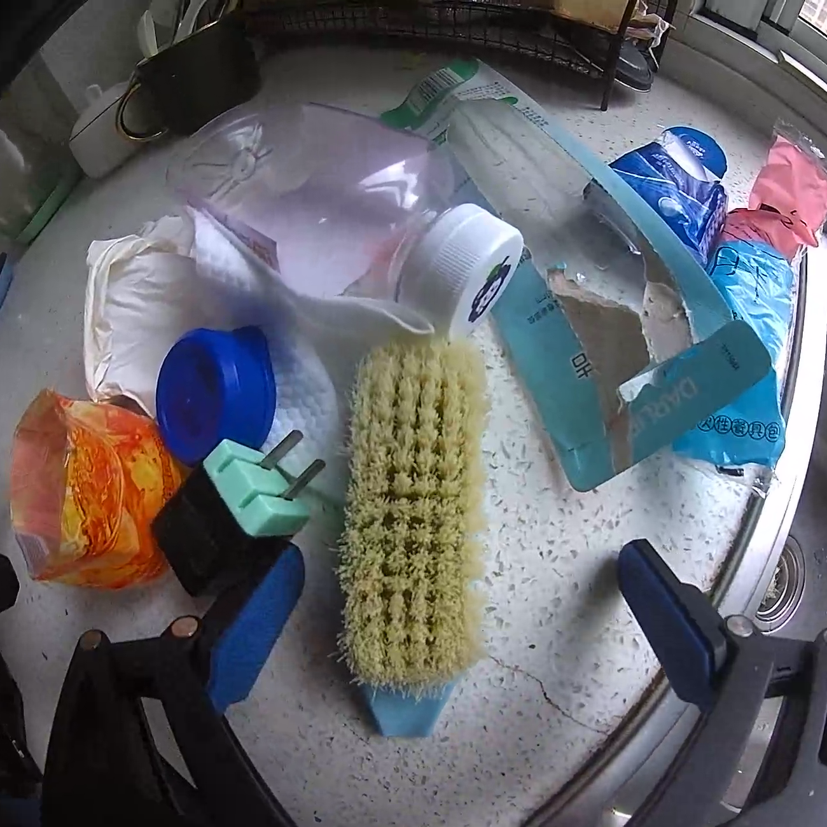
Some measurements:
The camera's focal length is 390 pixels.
required jaw opening for the bristle brush at (411, 502): 3.5 centimetres
camera range to the white cap at (462, 265): 9.1 centimetres
spatial distance the white cap at (462, 265) to the blue lid at (214, 392): 7.8 centimetres
depth reading for the blue lid at (214, 392): 9.6 centimetres
